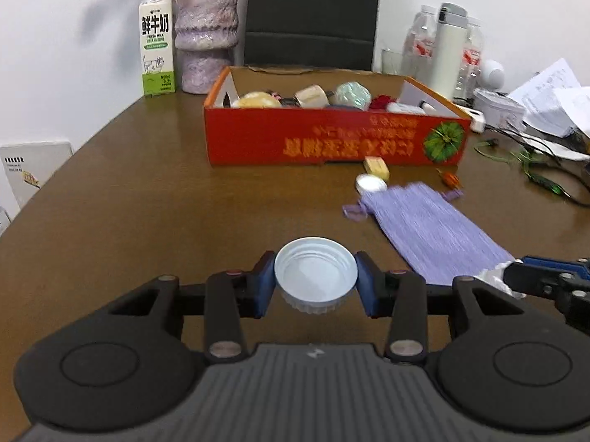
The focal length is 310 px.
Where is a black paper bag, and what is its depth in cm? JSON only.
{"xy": [314, 1], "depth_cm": 51.6}
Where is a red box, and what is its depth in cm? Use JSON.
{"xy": [320, 148], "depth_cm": 34.7}
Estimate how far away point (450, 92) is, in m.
0.588
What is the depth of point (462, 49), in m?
0.541
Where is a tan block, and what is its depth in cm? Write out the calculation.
Position in the image: (377, 166)
Edges: (364, 161), (389, 172)
Size in pixels = √((389 - 364)² + (172 - 161)²) = 27 px
Physical size ≈ 3.2 cm
Depth = focal length · physical size / size in pixels = 310 · 3.2 / 27 = 36.7 cm
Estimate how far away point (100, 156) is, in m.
0.345
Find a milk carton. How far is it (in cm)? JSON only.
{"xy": [156, 42], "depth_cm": 52.5}
